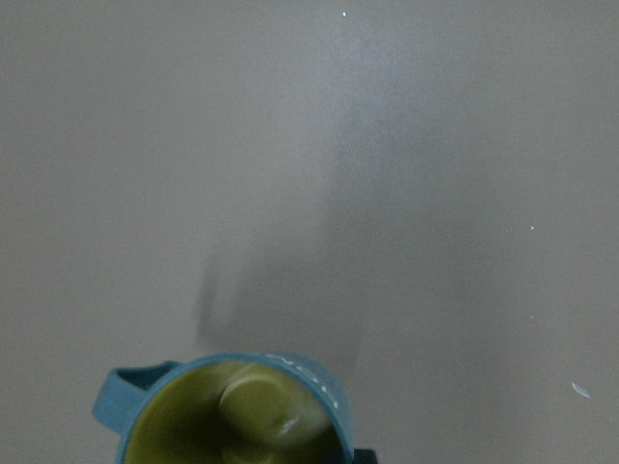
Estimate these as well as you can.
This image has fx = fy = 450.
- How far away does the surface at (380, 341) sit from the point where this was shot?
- 0.302m
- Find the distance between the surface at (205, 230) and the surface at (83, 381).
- 0.128m
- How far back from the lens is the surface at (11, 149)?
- 0.340m
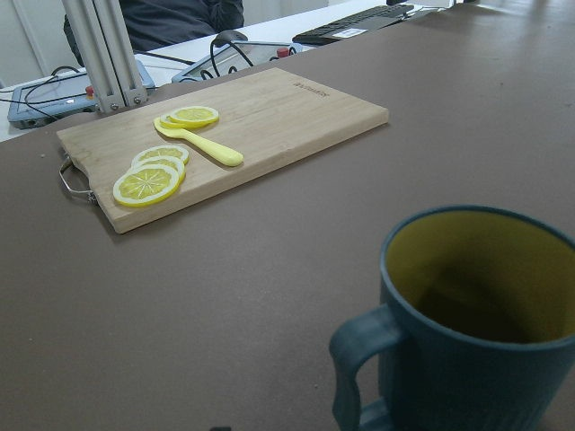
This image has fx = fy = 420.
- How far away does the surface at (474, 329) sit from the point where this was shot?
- 0.228m
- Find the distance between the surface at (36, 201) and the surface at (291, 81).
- 0.358m
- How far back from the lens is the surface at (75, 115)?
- 0.578m
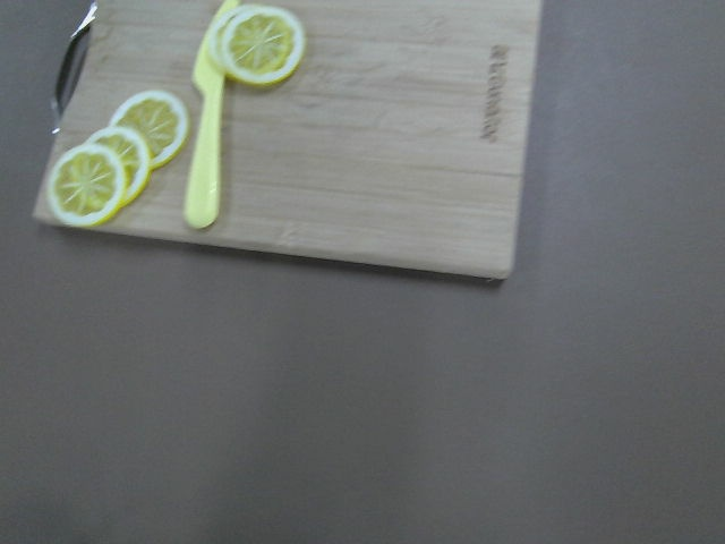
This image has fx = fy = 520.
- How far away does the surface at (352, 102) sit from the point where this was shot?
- 0.359m
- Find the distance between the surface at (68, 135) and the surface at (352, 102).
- 0.207m
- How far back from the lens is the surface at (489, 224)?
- 0.330m
